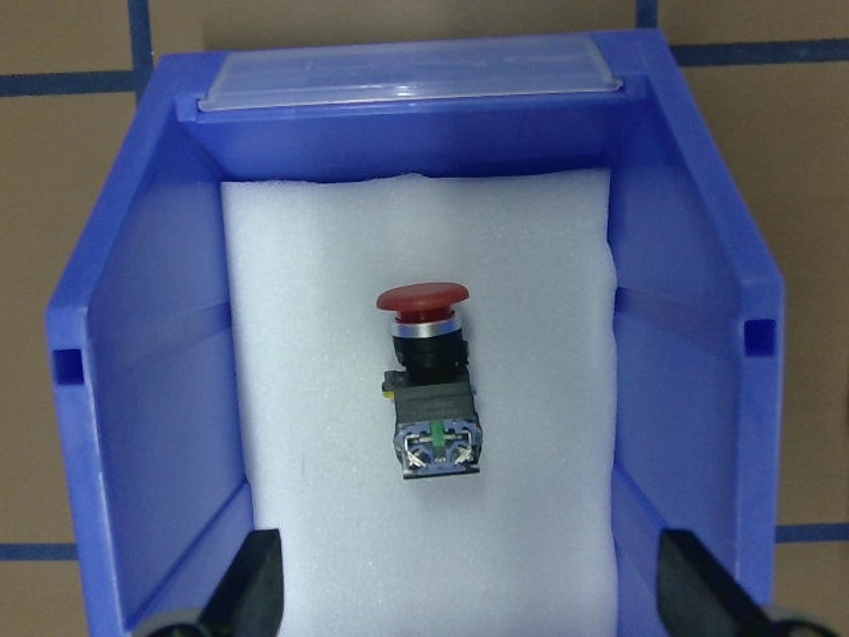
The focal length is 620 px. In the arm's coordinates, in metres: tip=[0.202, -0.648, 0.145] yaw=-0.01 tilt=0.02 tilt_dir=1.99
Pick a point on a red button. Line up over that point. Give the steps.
Red button: at (429, 385)
Where the gripper would land: (462, 439)
Offset right in the picture ≈ -0.013 m
Offset up in the picture ≈ 0.024 m
Picture right, in the arm's axes = (cos(yaw), sin(yaw)) = (cos(-0.01), sin(-0.01)) = (1.000, -0.010)
Picture up, in the arm's axes = (-sin(yaw), cos(yaw)) = (0.010, 1.000)
Move = offset right * picture right + offset up * picture up = -0.013 * (1.000, -0.010) + 0.024 * (0.010, 1.000) = (-0.013, 0.024) m
New position = tip + move = (0.202, -0.648) + (-0.013, 0.024) = (0.189, -0.624) m
Length of the move = sqrt((-0.013)^2 + 0.024^2) = 0.027 m
Lined up already (within 0.02 m)? 0.027 >= 0.02, so no
